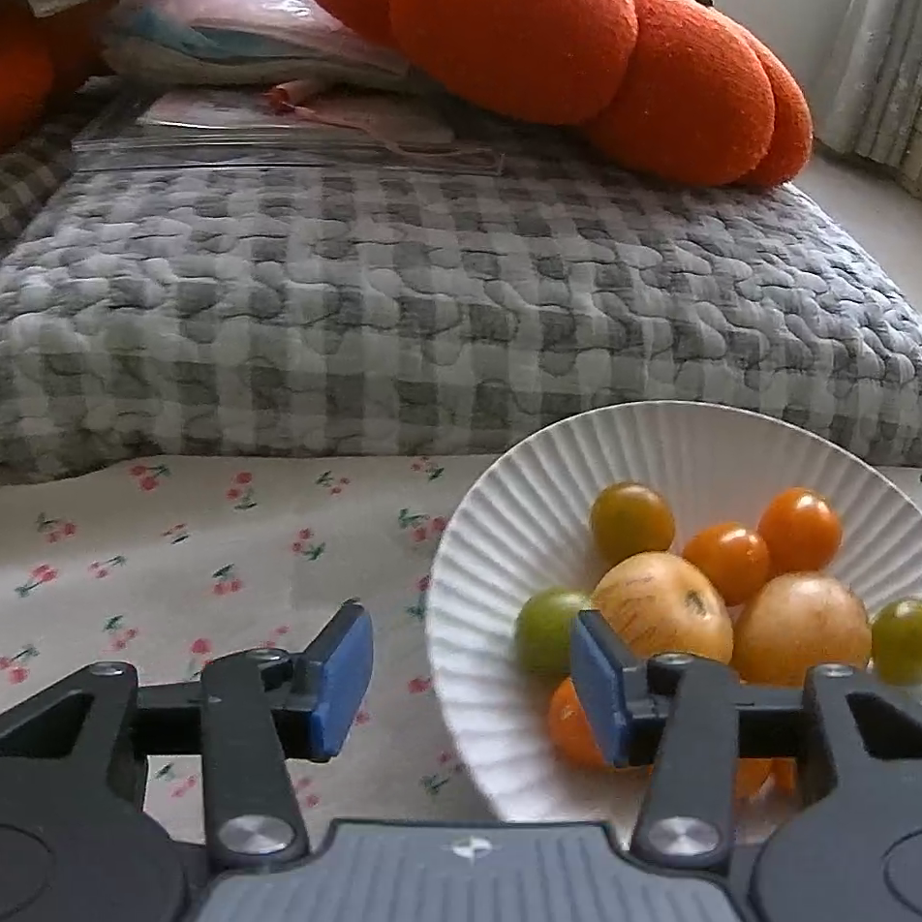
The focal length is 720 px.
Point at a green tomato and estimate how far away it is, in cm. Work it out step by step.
Position in the image: (542, 633)
Edge pixels: (534, 674), (560, 588)
Apparent size = √((560 − 534)² + (674 − 588)²) = 90 px
Physical size ≈ 2.7 cm
Distance = focal length × physical size / apparent size = 720 × 2.7 / 90 = 21.6 cm
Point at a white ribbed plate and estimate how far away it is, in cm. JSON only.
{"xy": [516, 537], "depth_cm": 24.5}
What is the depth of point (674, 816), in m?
0.06
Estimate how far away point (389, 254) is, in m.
0.31
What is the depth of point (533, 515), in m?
0.25
